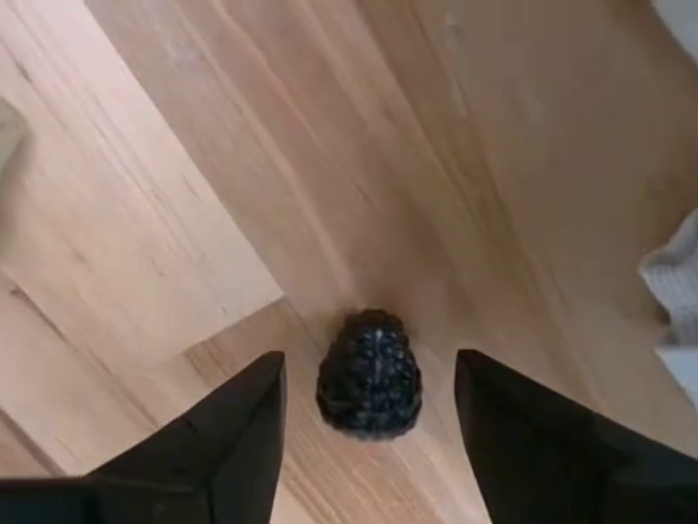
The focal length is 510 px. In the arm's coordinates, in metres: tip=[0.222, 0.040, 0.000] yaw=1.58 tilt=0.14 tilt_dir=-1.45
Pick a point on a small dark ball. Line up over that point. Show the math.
Small dark ball: at (370, 372)
Spot straight below the gripper: (377, 371)
Offset right in the picture ≈ -0.001 m
Offset up in the picture ≈ 0.001 m
Picture right, in the arm's axes = (cos(yaw), sin(yaw)) = (cos(1.58), sin(1.58)) = (-0.009, 1.000)
Picture up, in the arm's axes = (-sin(yaw), cos(yaw)) = (-1.000, -0.009)
Move = offset right · picture right + offset up · picture up = -0.001 · (-0.009, 1.000) + 0.001 · (-1.000, -0.009) = (-0.001, -0.001) m
Target = tip + move = (0.222, 0.040) + (-0.001, -0.001) = (0.221, 0.039) m
Length of the move = √((-0.001)² + (-0.001)²) = 0.001 m
Lined up before the move (within 0.02 m)? 0.001 < 0.02, so yes
